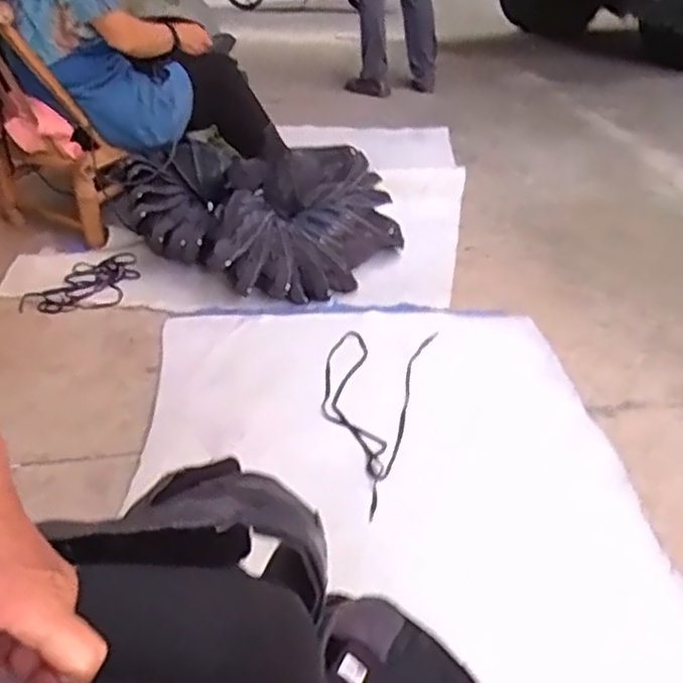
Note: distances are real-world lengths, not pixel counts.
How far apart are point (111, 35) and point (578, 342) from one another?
3.939 feet

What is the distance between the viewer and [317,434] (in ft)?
4.01

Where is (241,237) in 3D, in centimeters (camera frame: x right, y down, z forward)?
(-21.7, -22.6, 154.5)

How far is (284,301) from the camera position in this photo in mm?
1560

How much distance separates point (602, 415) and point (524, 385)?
14.5 centimetres

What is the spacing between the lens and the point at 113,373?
1.39m

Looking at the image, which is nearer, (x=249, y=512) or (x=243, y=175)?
(x=249, y=512)

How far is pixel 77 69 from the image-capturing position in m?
1.71

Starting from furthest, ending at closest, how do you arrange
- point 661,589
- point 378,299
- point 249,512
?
point 378,299, point 661,589, point 249,512

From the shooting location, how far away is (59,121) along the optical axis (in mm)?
1685

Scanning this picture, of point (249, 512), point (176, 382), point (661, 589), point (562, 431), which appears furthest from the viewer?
point (176, 382)

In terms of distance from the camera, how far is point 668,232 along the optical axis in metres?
1.99

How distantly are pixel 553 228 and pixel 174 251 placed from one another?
101.3 centimetres

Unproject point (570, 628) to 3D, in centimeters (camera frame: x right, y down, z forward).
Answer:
(29.3, 36.6, 91.2)

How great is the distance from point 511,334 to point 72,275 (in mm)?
1026

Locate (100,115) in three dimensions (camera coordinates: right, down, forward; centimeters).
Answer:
(-58.5, -54.9, 173.2)

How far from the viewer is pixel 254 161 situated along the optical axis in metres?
1.69

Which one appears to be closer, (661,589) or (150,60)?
(661,589)

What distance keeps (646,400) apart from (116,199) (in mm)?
1268

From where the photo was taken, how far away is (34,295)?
161.0cm

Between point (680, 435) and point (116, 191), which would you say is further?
point (116, 191)

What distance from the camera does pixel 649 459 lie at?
1172 mm

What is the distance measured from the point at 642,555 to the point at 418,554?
305 mm
